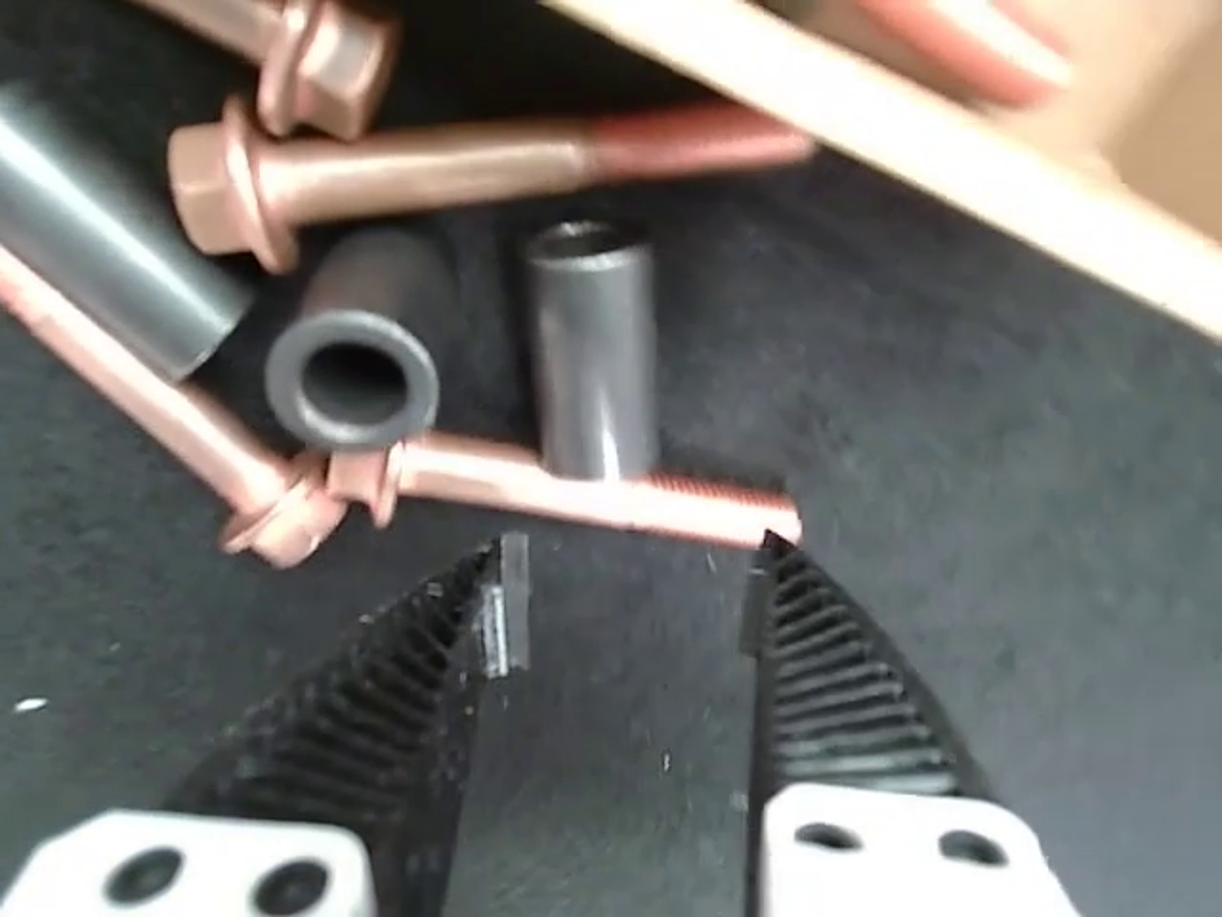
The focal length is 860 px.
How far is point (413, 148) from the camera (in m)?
0.125
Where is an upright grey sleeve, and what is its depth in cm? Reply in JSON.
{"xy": [592, 354], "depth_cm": 13.8}
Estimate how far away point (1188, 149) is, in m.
0.121
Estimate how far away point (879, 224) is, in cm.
13.1
